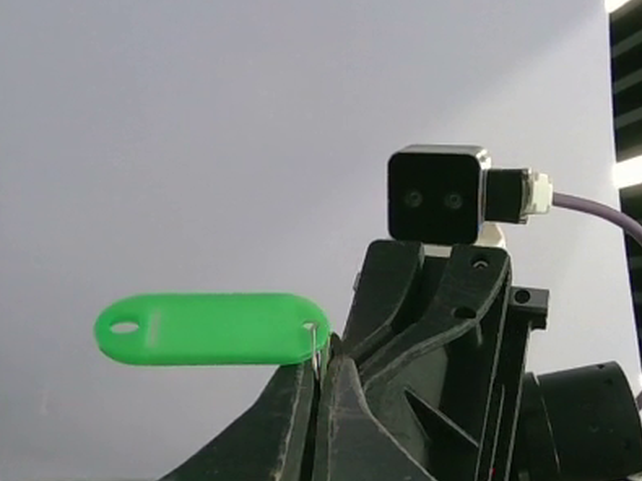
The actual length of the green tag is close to 4.7 cm.
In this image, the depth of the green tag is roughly 12.9 cm.
